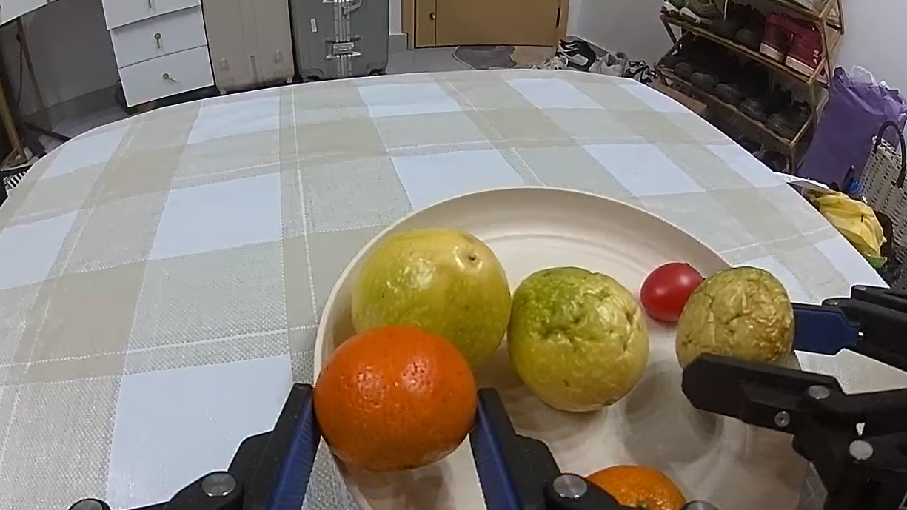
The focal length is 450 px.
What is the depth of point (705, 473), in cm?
12.6
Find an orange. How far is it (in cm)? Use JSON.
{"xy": [395, 397], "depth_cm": 10.2}
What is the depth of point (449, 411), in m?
0.105
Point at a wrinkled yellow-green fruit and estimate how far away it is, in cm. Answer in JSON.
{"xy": [736, 316], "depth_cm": 11.6}
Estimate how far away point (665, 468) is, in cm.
13.1
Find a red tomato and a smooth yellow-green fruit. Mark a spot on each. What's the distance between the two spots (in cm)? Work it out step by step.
Red tomato: at (669, 290), depth ~ 17.2 cm
Smooth yellow-green fruit: at (432, 290), depth ~ 12.9 cm
Gap in the image plane ~ 10.9 cm
Depth gap = 17.2 - 12.9 = 4.3 cm
Distance = sqrt(gap in the image plane**2 + depth gap**2) = sqrt(10.9**2 + 4.3**2) = 11.7 cm
